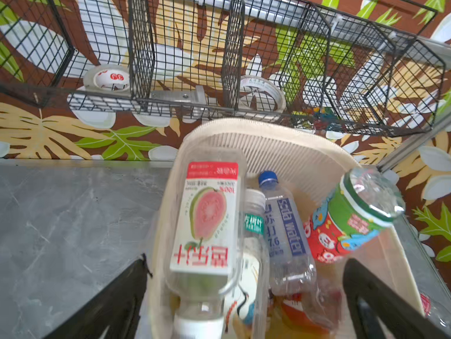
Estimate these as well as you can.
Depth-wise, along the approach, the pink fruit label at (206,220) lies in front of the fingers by 6.9 cm.
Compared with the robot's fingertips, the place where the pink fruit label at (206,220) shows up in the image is higher.
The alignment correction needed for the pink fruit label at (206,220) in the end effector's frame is 3.3 cm to the left and 3.5 cm down.
